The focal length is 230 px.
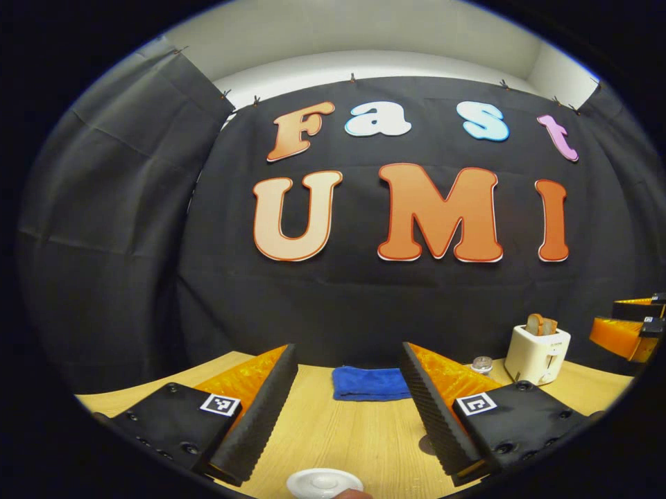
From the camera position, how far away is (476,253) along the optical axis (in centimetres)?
51.6

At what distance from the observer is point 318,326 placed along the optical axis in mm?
643

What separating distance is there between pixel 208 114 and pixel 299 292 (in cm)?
111.3

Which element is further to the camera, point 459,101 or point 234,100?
point 234,100

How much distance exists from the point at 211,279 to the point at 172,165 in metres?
0.56

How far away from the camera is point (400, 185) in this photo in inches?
24.63

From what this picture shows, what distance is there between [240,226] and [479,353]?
953mm

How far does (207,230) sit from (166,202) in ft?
0.73

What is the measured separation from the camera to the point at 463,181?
0.56 meters

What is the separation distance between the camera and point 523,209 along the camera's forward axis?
0.47 metres

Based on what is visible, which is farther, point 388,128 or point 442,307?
point 388,128

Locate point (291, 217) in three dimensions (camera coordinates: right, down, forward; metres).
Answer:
(-0.140, -0.120, 0.731)

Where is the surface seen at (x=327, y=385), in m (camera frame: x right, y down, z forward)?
(-0.022, 0.442, 0.524)

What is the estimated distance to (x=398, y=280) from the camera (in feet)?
1.95

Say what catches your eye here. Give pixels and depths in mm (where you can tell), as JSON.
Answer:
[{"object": "white teacup lid", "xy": [325, 483]}, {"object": "blue towel", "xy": [369, 384], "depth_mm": 471}, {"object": "wooden table", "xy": [352, 436]}]

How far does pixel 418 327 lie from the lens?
1.842ft

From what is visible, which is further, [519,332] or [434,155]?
[434,155]

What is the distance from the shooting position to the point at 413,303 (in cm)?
57.3
